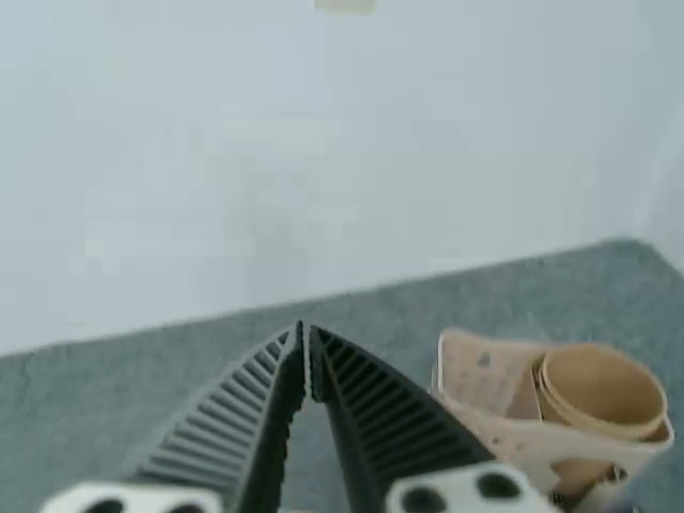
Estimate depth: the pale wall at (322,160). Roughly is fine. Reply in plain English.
It's 49 centimeters away.
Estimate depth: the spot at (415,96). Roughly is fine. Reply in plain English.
It's 48 centimeters away.
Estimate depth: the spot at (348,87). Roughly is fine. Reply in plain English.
It's 45 centimeters away.
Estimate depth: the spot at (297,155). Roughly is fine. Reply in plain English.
It's 47 centimeters away.
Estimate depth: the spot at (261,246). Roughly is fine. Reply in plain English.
It's 53 centimeters away.
